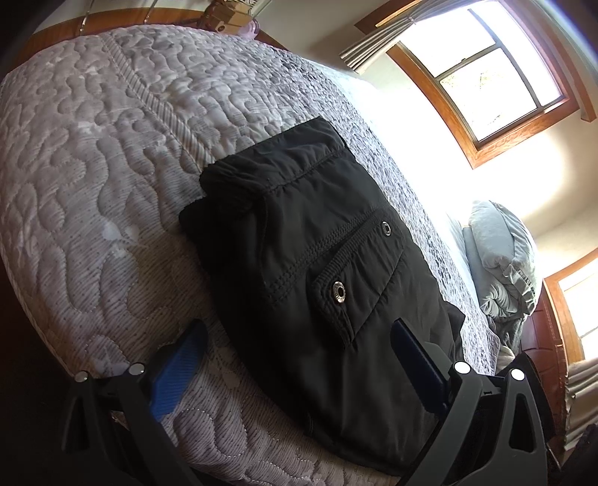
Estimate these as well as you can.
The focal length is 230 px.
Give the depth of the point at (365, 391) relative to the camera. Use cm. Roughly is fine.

11

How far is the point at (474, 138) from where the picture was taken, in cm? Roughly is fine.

144

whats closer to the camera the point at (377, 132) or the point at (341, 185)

point at (341, 185)

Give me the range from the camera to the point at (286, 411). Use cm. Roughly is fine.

10

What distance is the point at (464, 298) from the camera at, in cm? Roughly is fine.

65

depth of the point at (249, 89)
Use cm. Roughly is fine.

20

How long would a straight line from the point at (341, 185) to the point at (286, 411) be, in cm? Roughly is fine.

15

